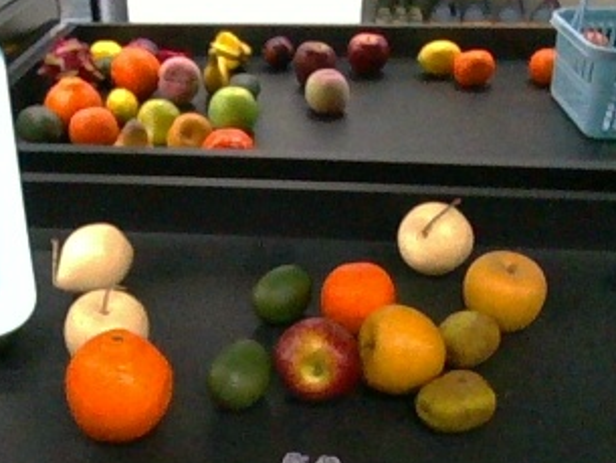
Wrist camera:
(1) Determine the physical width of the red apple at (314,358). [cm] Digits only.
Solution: 7.9
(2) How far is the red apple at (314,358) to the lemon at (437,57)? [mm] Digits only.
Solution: 1244
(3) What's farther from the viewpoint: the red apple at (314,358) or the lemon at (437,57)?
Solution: lemon
